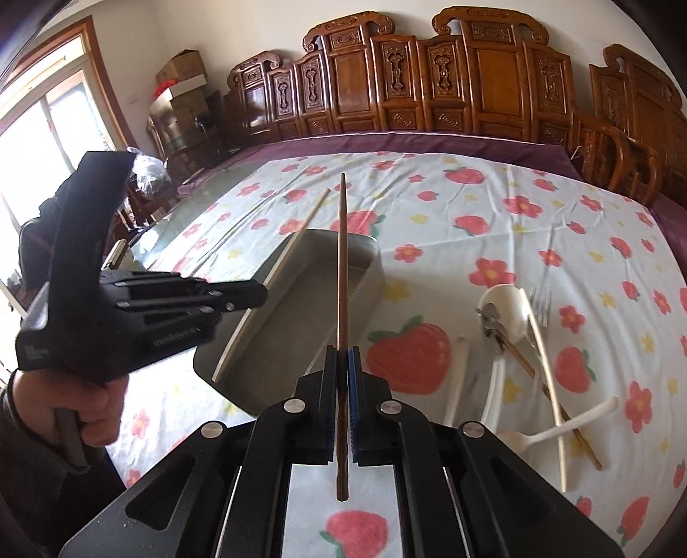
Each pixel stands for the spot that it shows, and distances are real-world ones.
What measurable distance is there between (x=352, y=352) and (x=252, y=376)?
18.0cm

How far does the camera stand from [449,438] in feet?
0.23

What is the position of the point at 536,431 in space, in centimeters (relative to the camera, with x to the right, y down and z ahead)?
(15.9, 11.6, 15.0)

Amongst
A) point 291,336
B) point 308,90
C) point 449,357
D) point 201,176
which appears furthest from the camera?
point 201,176

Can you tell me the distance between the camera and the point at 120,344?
8.2 cm

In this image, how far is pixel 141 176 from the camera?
1.35m

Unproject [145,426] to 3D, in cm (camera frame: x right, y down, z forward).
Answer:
(-24.6, 17.2, 22.8)

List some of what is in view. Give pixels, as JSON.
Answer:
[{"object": "dark brown chopstick", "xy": [342, 257]}]

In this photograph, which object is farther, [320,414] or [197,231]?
[197,231]

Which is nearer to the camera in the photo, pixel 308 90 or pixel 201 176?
pixel 308 90

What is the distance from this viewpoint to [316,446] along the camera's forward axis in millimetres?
66

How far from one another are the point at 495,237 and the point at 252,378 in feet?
1.12

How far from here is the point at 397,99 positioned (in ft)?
3.17

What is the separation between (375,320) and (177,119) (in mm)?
1967

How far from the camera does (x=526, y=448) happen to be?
143mm

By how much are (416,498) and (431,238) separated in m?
0.33

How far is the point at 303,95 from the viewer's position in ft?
3.84

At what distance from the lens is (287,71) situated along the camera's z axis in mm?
1109
